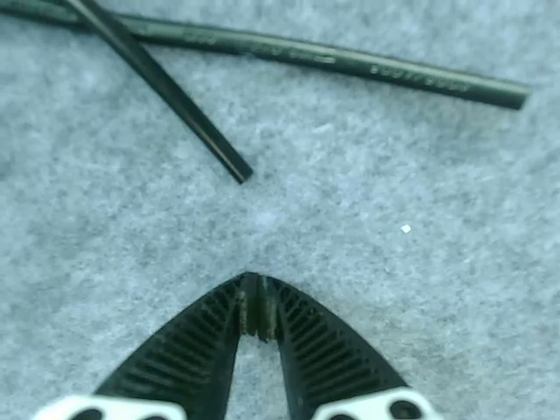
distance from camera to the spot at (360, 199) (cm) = 10.0
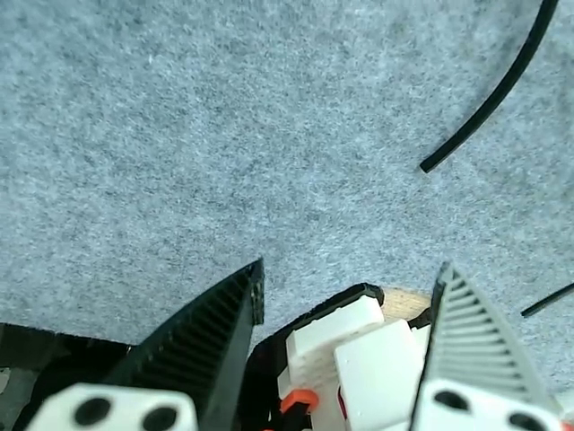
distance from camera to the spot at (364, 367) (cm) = 20.4
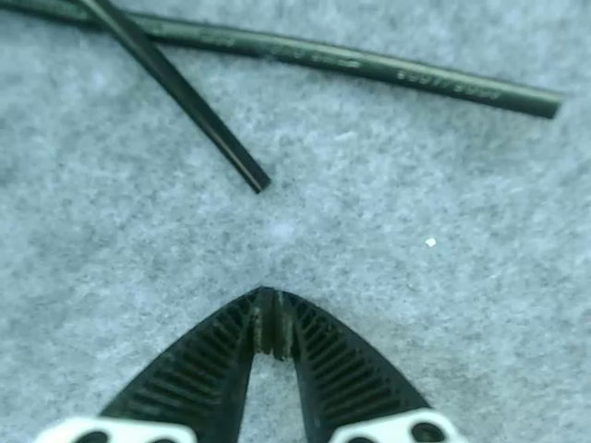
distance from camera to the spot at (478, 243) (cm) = 10.4
